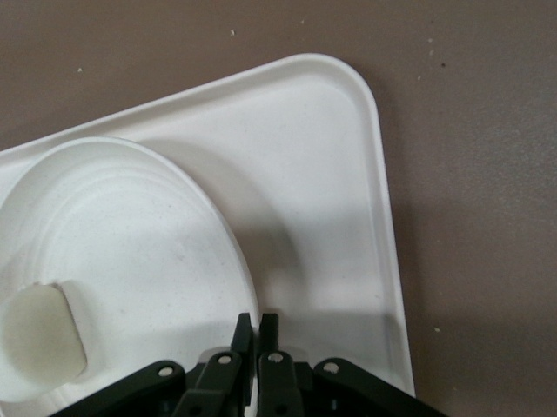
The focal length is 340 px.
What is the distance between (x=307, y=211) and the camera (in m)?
0.159

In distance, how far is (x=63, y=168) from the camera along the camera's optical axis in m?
0.189

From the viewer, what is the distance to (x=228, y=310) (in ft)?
0.557

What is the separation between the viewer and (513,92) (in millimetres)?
129

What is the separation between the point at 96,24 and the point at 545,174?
0.258 m

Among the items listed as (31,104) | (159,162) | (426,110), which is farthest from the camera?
(31,104)

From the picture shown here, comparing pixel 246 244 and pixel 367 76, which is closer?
pixel 367 76

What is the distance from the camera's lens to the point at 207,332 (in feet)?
0.578

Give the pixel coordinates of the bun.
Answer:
(39, 334)

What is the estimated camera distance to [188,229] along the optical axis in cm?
17.7

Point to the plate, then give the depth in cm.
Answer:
(131, 244), 19.2 cm

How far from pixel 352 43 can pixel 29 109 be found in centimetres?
23.3

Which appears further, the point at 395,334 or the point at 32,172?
the point at 32,172

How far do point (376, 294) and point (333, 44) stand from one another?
11.6 centimetres

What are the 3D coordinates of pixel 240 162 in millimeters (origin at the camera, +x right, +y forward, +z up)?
(-20, 172, 24)

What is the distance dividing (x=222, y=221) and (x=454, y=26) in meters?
0.129

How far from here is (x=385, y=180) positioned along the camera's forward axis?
0.473 feet

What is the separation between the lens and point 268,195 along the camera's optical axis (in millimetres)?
167

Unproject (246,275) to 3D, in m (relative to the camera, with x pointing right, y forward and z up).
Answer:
(-0.016, 0.155, -0.030)
